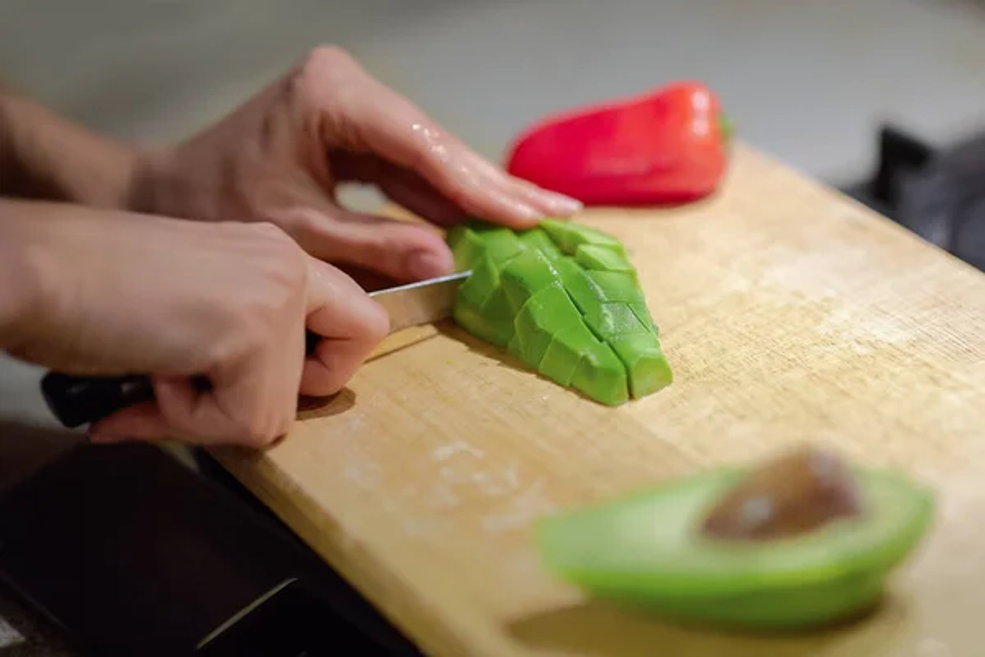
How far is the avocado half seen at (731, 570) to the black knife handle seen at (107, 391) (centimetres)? 24.8 centimetres
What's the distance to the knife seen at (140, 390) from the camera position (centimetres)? 64.8 centimetres
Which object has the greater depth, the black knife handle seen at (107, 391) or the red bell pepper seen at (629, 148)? the red bell pepper
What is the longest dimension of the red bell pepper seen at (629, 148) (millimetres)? 101 millimetres
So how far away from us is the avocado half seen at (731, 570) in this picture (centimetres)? 53.2 centimetres
